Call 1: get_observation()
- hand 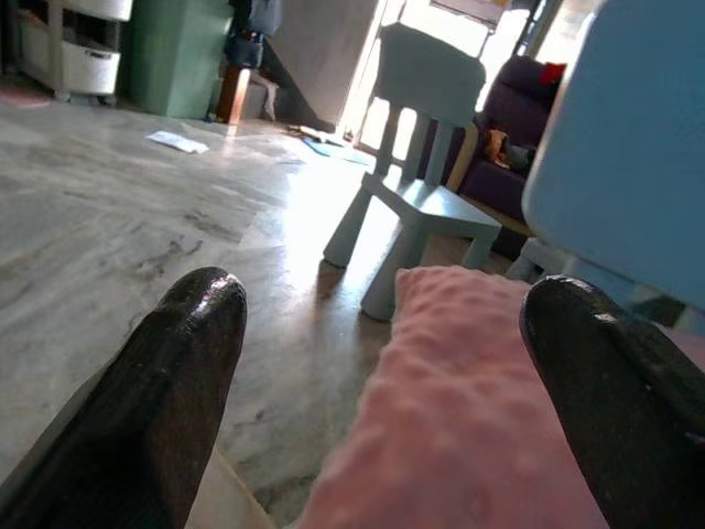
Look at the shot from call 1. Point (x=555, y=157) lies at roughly 32.4cm from the camera.
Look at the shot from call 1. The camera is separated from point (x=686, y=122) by 29.6cm.
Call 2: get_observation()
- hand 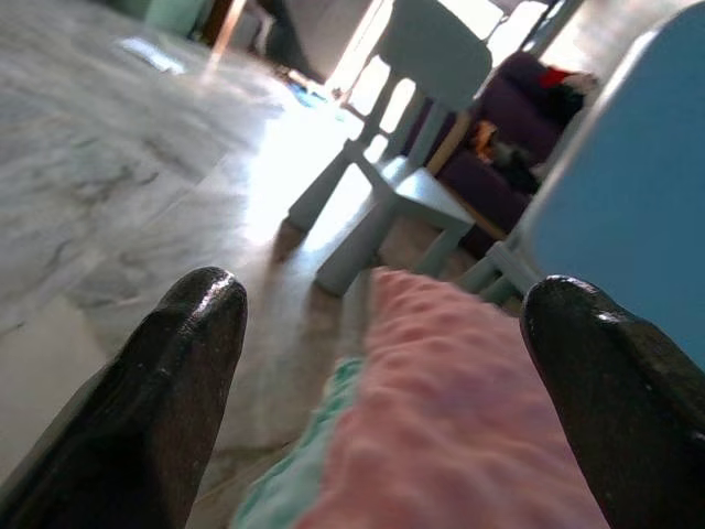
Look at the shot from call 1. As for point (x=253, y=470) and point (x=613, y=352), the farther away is point (x=253, y=470).
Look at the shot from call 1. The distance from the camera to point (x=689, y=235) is 31.1cm.
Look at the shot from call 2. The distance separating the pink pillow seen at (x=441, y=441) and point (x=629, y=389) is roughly 8.8cm.
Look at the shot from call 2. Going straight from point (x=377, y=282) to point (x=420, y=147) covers 100.0cm.
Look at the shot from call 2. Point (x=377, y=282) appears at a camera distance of 30.6cm.
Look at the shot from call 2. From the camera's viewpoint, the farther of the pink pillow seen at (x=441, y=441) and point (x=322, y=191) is point (x=322, y=191).
